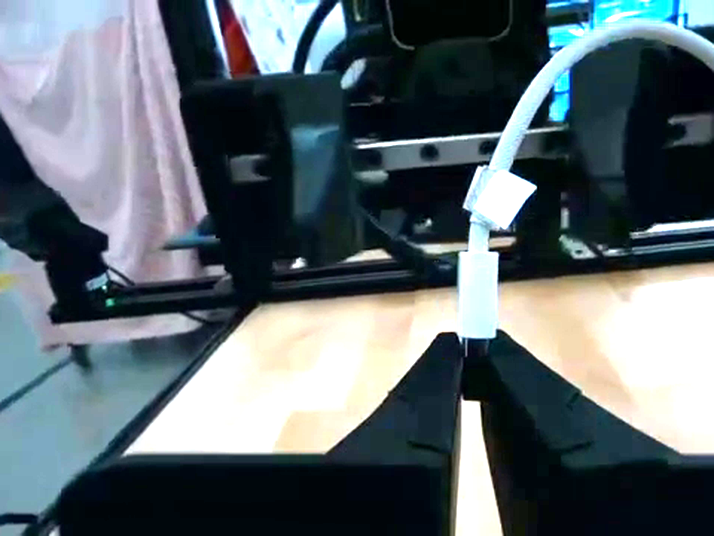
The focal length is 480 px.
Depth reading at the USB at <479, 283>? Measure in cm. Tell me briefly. About 10.0 cm.
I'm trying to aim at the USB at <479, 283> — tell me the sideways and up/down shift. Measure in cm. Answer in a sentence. Shift it 0.2 cm right and 1.8 cm up.
